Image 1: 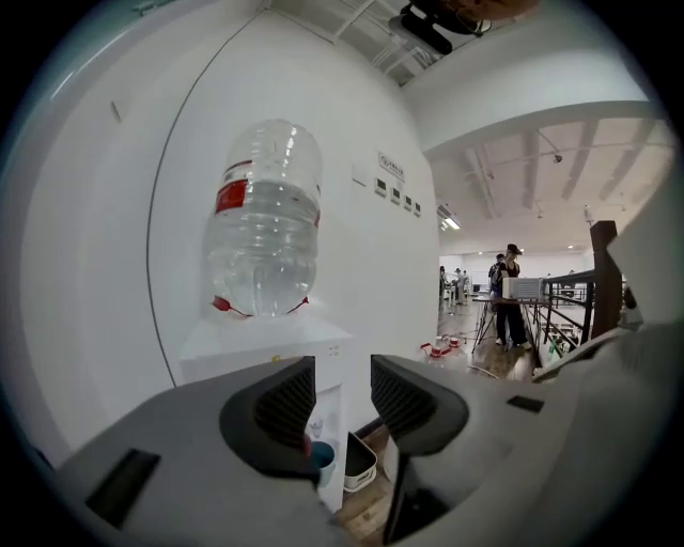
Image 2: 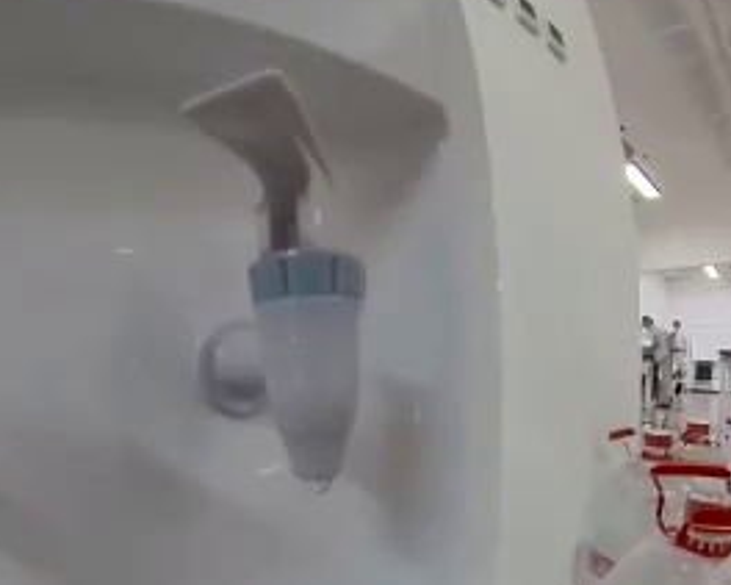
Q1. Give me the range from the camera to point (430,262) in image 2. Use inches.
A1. 6.1

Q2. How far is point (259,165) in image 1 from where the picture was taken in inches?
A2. 10.1

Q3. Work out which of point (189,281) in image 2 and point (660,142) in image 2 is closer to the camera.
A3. point (189,281) in image 2

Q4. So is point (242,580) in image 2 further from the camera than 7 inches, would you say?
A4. no

